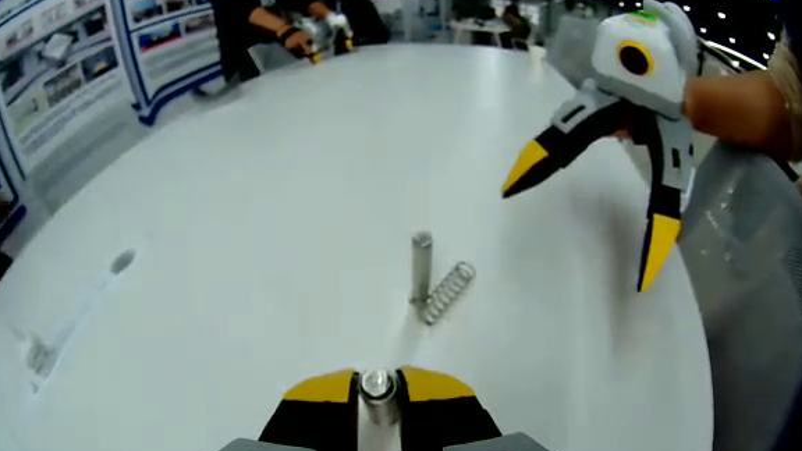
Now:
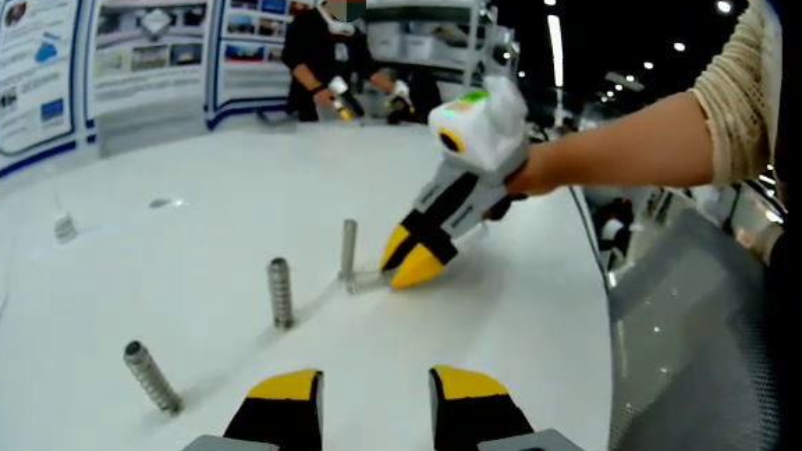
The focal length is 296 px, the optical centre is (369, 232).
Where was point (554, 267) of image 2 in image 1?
[610, 195]
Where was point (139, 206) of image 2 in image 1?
[104, 277]
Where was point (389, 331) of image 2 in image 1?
[511, 361]
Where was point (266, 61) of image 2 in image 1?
[185, 35]
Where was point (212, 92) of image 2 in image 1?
[139, 88]
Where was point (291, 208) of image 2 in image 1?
[288, 204]
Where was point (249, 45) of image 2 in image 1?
[162, 26]
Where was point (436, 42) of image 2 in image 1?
out of view
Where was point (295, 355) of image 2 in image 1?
out of view
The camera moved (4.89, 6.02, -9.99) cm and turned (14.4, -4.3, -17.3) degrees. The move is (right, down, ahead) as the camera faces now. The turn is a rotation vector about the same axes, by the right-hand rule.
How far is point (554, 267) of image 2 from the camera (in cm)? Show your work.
Match in image 1: (610, 195)
Lens distortion: too large to triangulate
Depth by eye ≈ 32.8 cm
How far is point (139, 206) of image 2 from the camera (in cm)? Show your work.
Match in image 1: (104, 277)
Lens distortion: too large to triangulate
Depth by eye ≈ 36.4 cm
